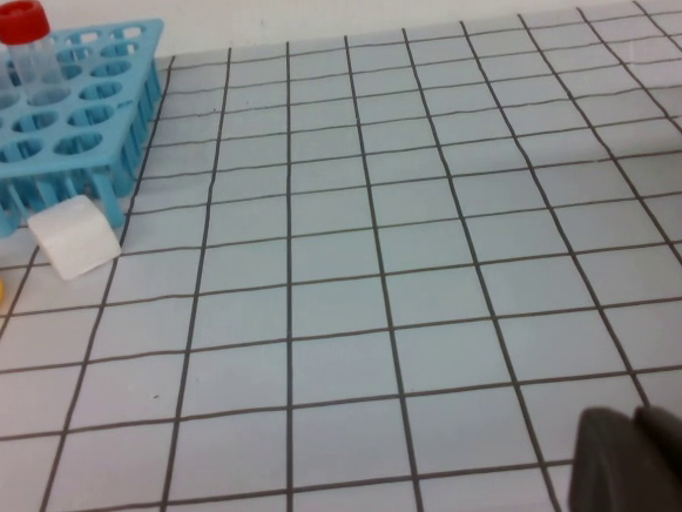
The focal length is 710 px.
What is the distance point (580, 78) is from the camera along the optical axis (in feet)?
1.691

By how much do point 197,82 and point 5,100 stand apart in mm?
155

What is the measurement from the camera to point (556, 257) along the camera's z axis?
371 millimetres

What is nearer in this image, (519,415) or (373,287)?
(519,415)

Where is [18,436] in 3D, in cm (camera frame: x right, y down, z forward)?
(-14.0, 7.8, 30.8)

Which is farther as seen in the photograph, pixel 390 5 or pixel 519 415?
pixel 390 5

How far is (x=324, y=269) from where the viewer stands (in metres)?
0.377

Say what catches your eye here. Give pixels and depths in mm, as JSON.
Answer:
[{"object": "rack", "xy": [75, 123], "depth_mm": 424}]

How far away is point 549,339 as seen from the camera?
0.329 meters

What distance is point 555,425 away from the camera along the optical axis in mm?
293

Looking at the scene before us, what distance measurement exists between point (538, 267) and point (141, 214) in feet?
0.761

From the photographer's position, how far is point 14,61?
42.5 cm

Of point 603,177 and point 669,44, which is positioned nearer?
point 603,177

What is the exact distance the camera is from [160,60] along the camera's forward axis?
594 mm

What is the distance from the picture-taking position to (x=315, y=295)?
0.362m

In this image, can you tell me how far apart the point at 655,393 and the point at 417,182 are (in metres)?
0.187

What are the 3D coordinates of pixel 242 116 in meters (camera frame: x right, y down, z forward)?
(-0.071, -0.100, 0.512)

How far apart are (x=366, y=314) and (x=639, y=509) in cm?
26.8
